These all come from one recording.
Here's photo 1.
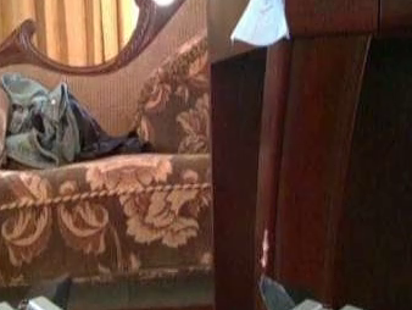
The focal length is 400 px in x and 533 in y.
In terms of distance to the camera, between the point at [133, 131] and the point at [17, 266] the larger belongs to the point at [133, 131].
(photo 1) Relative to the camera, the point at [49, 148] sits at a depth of 146 centimeters.
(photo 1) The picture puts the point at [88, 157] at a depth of 152 centimeters.
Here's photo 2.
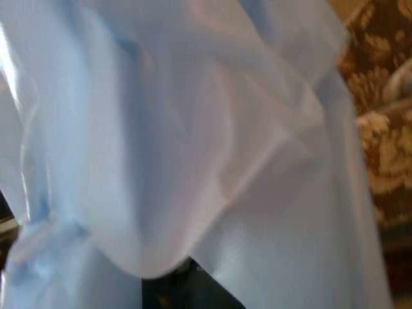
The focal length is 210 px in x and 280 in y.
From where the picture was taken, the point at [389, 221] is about 54 centimeters away.
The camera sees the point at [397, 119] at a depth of 58 centimeters.
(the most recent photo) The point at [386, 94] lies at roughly 90 centimeters from the camera.
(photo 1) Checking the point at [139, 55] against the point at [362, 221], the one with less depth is the point at [362, 221].
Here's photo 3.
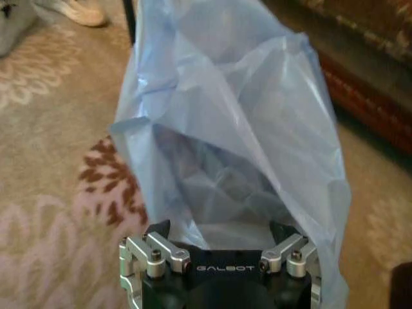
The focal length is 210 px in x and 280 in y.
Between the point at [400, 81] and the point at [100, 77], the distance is 90 centimeters.
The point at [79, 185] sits 44 centimeters from the camera.
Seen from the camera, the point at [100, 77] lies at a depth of 64 centimeters.
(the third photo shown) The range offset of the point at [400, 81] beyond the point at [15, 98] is 10 centimeters.
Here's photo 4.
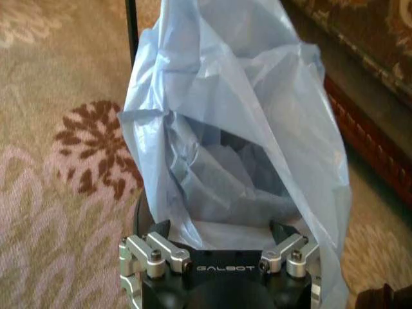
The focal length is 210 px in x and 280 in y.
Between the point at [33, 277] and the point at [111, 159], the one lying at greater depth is the point at [111, 159].
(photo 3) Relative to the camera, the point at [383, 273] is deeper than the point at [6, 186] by 10 centimeters.
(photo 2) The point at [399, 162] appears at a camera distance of 54 centimeters.
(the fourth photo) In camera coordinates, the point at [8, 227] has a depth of 32 centimeters.
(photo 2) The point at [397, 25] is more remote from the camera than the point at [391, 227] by 52 centimeters.
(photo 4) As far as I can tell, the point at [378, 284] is 55 centimeters from the camera.
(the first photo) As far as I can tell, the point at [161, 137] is 159 centimeters from the camera.
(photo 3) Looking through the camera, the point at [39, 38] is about 67 centimeters away.
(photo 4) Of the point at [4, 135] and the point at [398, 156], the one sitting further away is the point at [398, 156].
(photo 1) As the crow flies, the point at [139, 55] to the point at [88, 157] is 57 centimeters.
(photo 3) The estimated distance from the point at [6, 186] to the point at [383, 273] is 83 centimeters.
